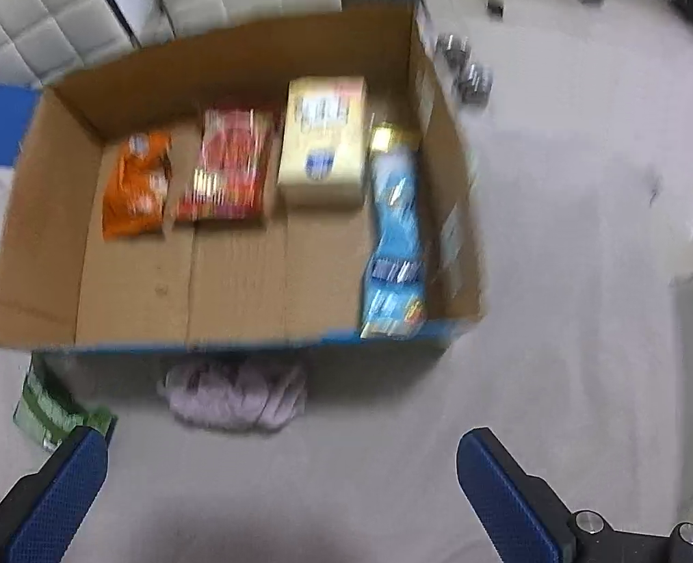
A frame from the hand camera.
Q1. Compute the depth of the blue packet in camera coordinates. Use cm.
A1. 30.6 centimetres, roughly.

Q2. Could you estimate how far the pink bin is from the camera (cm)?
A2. There isn't a pink bin in this view.

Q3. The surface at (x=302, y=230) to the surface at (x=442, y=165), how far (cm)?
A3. It comes to 12.4 centimetres.

